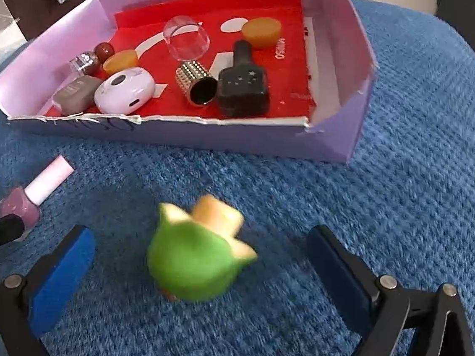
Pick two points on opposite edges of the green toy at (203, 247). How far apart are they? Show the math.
True size ≈ 4.0 cm
Opposite edges: (146, 258), (243, 241)
Size in pixels = √((243 - 146)² + (258 - 241)²) = 98 px
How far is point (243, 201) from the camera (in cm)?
13.7
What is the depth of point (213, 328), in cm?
10.0
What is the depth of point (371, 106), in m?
0.154
